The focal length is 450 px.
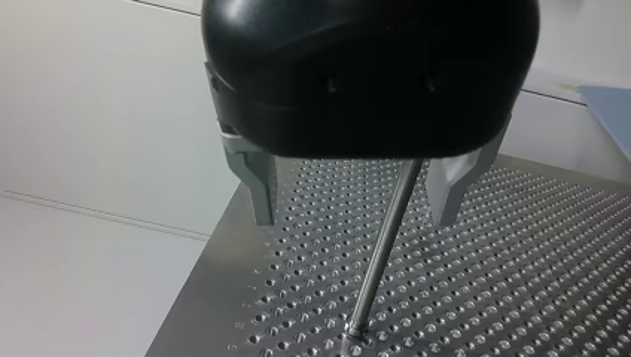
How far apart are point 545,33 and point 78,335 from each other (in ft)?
4.55

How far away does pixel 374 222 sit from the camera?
1.582ft

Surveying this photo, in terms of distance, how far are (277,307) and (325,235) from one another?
4.46 inches

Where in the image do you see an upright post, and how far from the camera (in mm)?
[375, 261], 301 mm

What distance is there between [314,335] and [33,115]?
1.32 m

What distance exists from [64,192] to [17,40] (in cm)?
45.9

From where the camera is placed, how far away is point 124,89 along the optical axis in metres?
1.24

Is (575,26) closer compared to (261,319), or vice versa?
(261,319)

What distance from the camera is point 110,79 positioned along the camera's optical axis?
1229mm

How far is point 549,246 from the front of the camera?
0.52 metres

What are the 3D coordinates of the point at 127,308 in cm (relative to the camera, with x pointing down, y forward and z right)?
(29.4, 115.2, -49.1)

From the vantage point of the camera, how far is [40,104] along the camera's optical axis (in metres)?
1.28

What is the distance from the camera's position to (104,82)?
1.23 metres

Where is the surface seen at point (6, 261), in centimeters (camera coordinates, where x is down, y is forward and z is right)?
(18.3, 121.0, -84.0)

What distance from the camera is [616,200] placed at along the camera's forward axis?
691 millimetres

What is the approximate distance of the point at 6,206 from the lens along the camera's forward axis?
140.3 centimetres

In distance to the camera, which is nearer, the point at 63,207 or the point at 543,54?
the point at 543,54

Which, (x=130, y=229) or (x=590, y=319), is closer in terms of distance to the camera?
(x=590, y=319)
